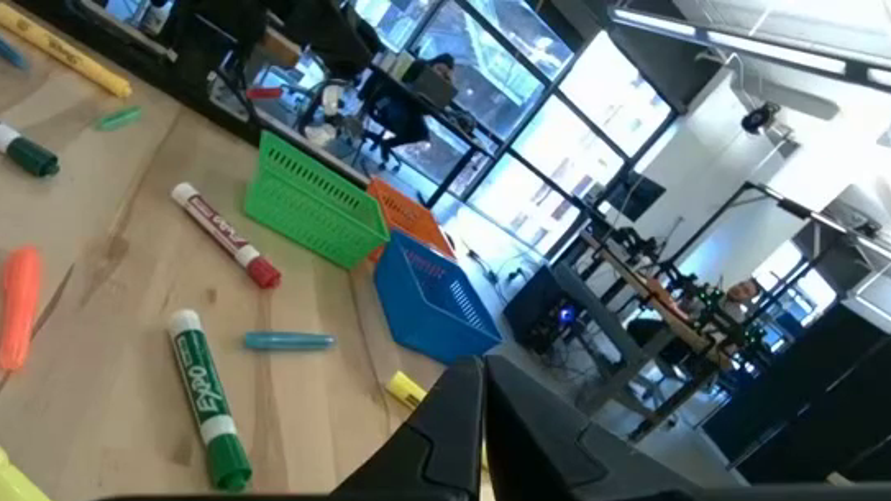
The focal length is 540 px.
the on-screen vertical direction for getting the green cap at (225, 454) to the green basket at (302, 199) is up
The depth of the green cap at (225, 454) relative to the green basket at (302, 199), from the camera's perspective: closer.
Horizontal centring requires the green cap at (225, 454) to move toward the right.
